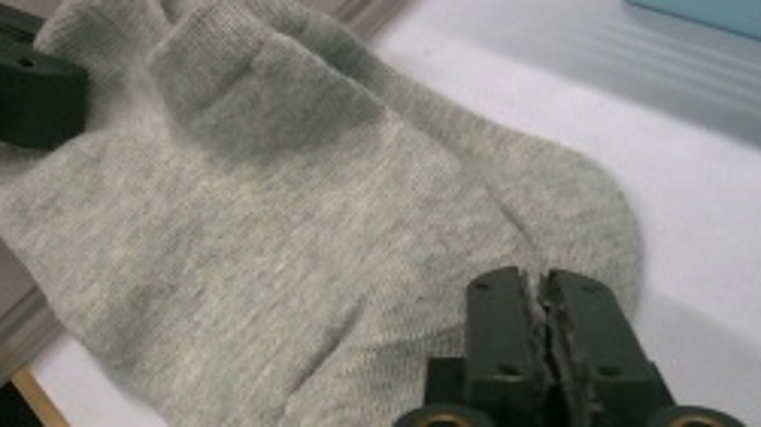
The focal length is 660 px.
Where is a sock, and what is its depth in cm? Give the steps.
Position in the image: (253, 234)
Edges: (112, 370), (346, 80)
Apparent size = √((346 − 112)² + (370 − 80)²) = 373 px
Real size ≈ 7.4 cm
Distance from the camera = focal length × real size ÷ apparent size = 660 × 7.4 ÷ 373 = 13.1 cm
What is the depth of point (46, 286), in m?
0.136
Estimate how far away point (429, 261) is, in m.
0.113
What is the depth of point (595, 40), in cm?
16.0
